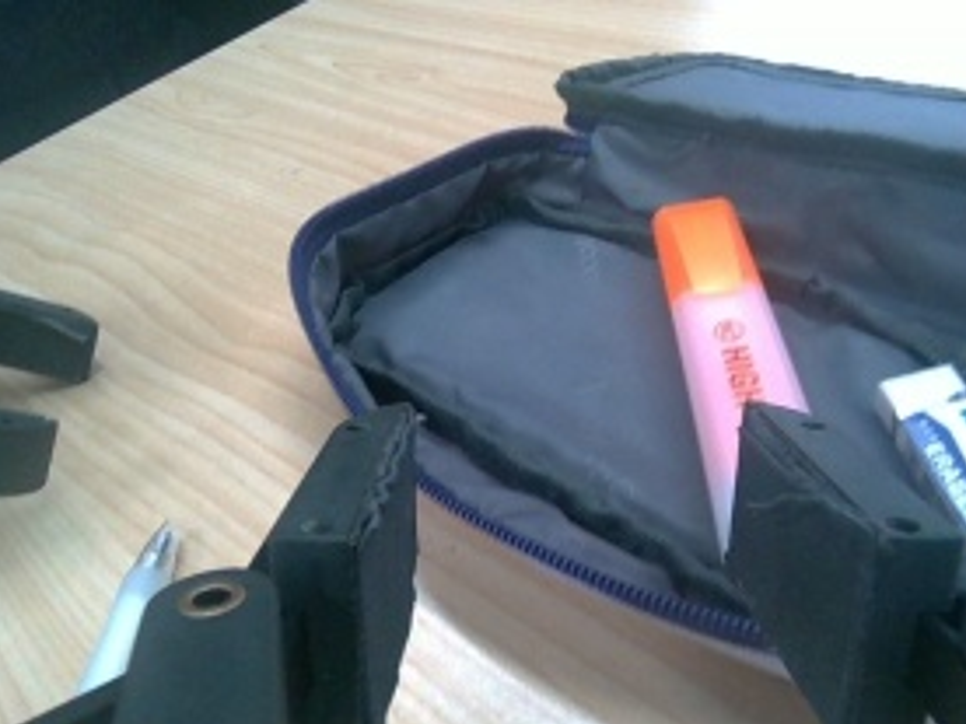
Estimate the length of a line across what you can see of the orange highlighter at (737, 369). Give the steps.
Physical size ~ 2.4 cm
Opposite edges: (686, 380), (789, 359)
Size in the image = sqrt((789 - 686)**2 + (380 - 359)**2) = 105 px
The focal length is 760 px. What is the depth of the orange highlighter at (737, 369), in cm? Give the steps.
Distance from the camera = focal length * physical size / size in the image = 760 * 2.4 / 105 = 17.4 cm
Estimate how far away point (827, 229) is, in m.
0.217
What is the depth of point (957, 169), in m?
0.189
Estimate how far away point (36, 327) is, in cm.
24.6
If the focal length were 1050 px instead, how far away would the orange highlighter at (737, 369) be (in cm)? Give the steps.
Distance from the camera = focal length * physical size / size in the image = 1050 * 2.4 / 105 = 24.0 cm
